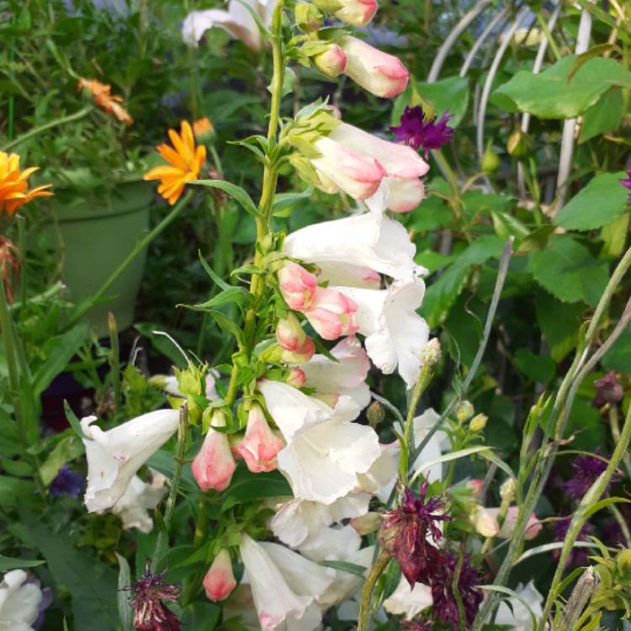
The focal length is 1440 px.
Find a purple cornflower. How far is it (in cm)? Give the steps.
Pixel: (414, 533)
Endpoints: (410, 585), (423, 482)
Apparent span = √((423 - 410)² + (585 - 482)²) = 104 px
Real span ≈ 3.4 cm
Distance from the camera = focal length × real span / apparent span = 1440 × 3.4 / 104 = 47.1 cm
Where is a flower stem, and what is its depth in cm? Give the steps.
Pixel: (128, 260)
Endpoints: (66, 327), (192, 194)
Apparent span = √((192 - 66)² + (327 - 194)²) = 183 px
Real span ≈ 9.6 cm
Distance from the camera = focal length × real span / apparent span = 1440 × 9.6 / 183 = 75.5 cm
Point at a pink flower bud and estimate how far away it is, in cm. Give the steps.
Pixel: (214, 458)
Endpoints: (211, 488), (219, 411)
Apparent span = √((219 - 211)² + (488 - 411)²) = 77 px
Real span ≈ 2.8 cm
Distance from the camera = focal length × real span / apparent span = 1440 × 2.8 / 77 = 52.4 cm
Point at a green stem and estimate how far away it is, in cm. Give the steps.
Pixel: (173, 487)
Endpoints: (155, 571), (185, 403)
Apparent span = √((185 - 155)² + (571 - 403)²) = 171 px
Real span ≈ 6.1 cm
Distance from the camera = focal length × real span / apparent span = 1440 × 6.1 / 171 = 51.4 cm
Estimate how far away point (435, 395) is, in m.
0.840
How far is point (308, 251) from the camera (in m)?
0.522
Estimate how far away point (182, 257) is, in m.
0.982
